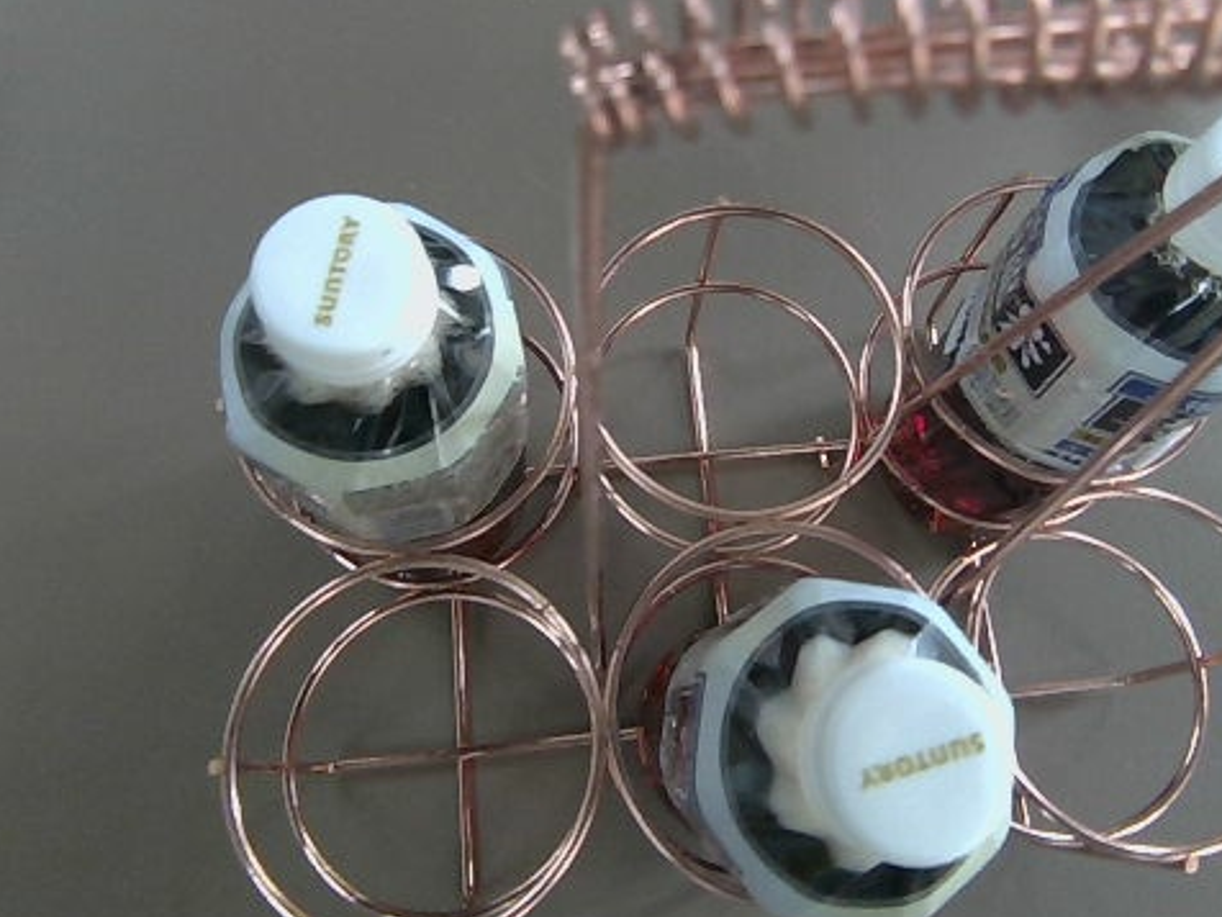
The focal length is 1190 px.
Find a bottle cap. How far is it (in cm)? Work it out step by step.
Location: (345, 296)
Endpoints: (300, 204), (386, 377)
Size in the image = √((386 − 300)² + (377 − 204)²) = 193 px
Physical size ≈ 3.3 cm
Depth = focal length × physical size ÷ size in the image = 1190 × 3.3 ÷ 193 = 20.3 cm
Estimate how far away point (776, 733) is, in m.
0.209
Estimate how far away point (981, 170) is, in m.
0.465
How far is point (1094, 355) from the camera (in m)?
0.258
